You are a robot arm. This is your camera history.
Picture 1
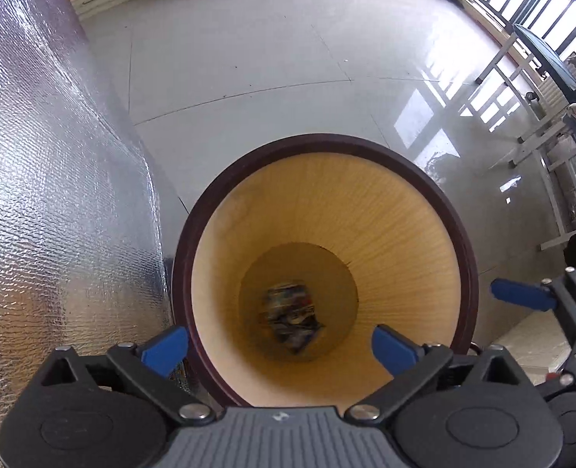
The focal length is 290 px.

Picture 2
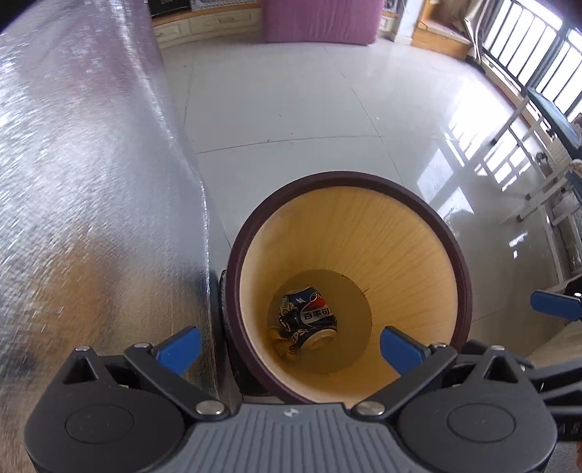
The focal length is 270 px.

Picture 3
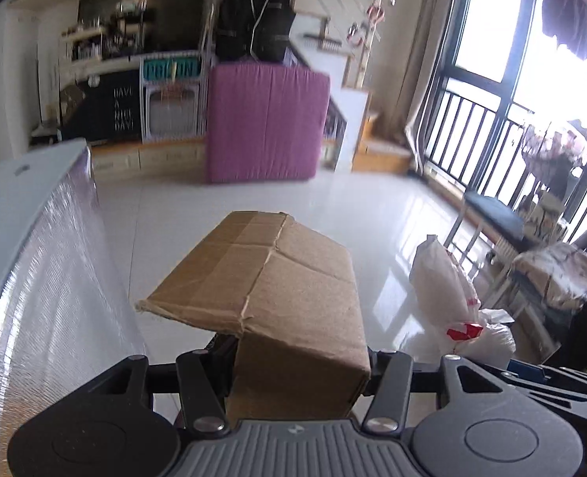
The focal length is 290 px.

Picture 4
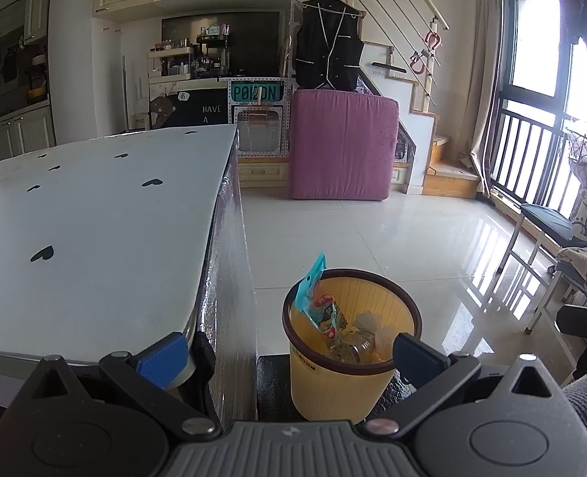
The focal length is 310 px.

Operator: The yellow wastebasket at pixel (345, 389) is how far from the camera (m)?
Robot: Approximately 0.458 meters
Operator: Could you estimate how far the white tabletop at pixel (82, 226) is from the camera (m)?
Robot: Approximately 0.253 meters
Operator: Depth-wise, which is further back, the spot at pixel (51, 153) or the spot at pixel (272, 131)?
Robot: The spot at pixel (272, 131)
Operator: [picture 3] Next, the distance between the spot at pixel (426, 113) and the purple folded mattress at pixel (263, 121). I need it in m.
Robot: Approximately 1.579 meters
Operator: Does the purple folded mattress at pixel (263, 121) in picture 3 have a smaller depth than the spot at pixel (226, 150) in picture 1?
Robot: No
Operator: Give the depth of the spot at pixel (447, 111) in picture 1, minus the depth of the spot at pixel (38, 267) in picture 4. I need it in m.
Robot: 0.774 meters
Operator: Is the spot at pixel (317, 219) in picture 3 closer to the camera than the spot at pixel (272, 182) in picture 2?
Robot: No
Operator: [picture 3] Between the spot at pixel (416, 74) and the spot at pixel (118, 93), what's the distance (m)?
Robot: Approximately 2.366 meters
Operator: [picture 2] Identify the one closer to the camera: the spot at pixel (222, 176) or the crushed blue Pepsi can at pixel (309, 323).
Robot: The crushed blue Pepsi can at pixel (309, 323)
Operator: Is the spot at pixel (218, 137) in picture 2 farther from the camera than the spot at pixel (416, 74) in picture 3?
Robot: No
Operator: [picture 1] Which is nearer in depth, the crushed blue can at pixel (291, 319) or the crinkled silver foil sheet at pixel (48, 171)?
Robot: The crinkled silver foil sheet
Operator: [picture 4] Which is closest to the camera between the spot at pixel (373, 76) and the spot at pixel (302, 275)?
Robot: The spot at pixel (302, 275)
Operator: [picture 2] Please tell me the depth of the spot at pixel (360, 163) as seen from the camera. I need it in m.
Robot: Approximately 0.935 meters
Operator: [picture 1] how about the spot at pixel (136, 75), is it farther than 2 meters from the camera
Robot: No
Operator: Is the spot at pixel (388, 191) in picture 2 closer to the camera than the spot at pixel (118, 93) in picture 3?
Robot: Yes
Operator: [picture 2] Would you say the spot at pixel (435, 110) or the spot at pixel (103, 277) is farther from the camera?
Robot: The spot at pixel (435, 110)
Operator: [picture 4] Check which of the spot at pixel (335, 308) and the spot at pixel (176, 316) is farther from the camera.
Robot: The spot at pixel (335, 308)
